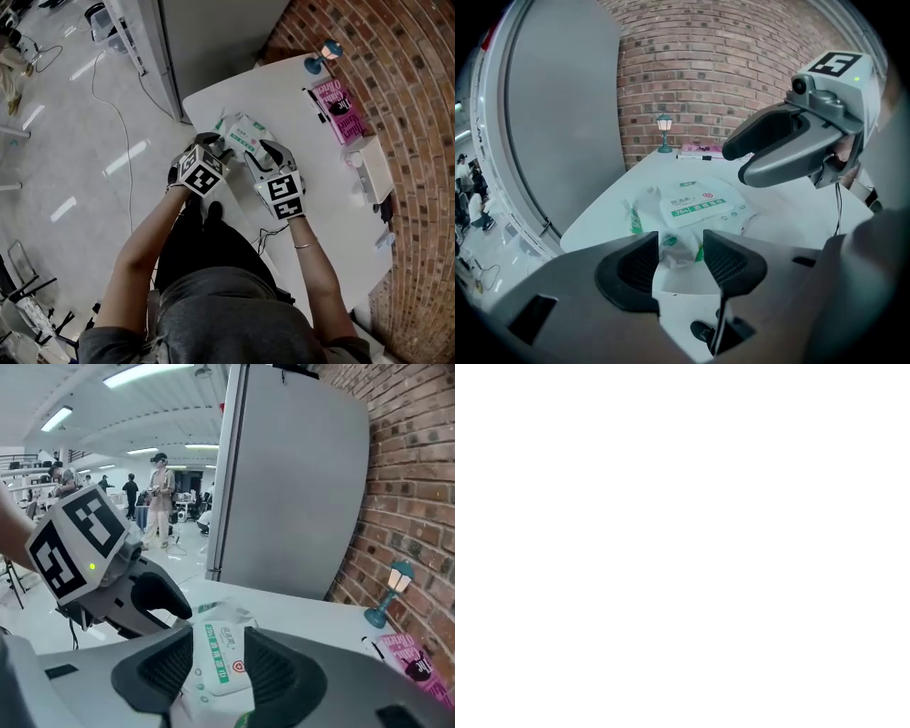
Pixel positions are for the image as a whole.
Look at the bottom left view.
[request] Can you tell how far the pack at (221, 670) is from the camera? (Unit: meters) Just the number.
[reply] 0.114
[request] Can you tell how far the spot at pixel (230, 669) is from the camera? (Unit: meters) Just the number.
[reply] 0.116
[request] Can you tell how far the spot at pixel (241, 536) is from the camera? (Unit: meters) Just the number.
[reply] 0.488
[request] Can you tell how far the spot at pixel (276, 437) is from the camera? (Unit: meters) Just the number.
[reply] 0.381
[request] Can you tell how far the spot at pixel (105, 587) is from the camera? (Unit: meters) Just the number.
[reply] 0.099
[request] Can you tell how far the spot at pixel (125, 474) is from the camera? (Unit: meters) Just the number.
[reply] 3.296
